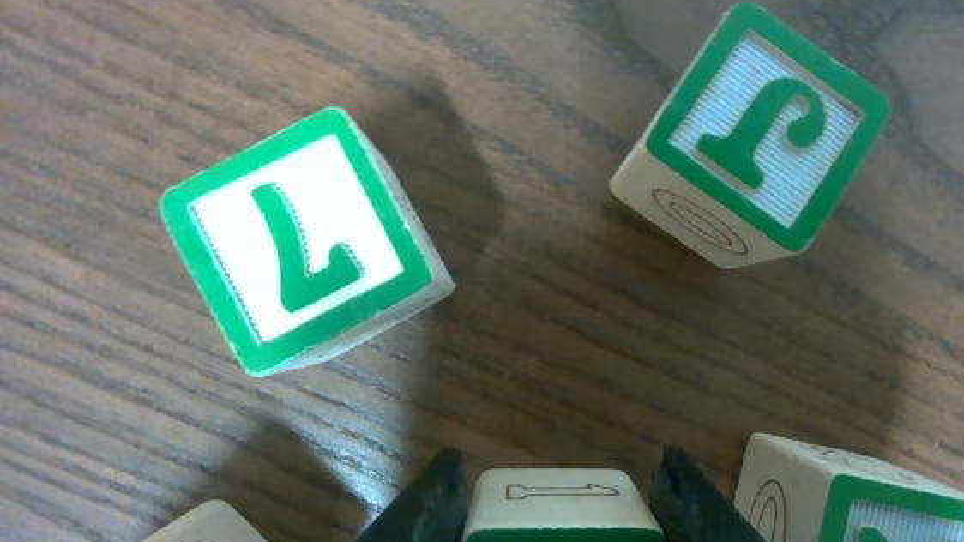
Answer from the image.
Would the cube seen at (741, 163) go between two walls 1.5 centimeters apart? Return a boolean. false
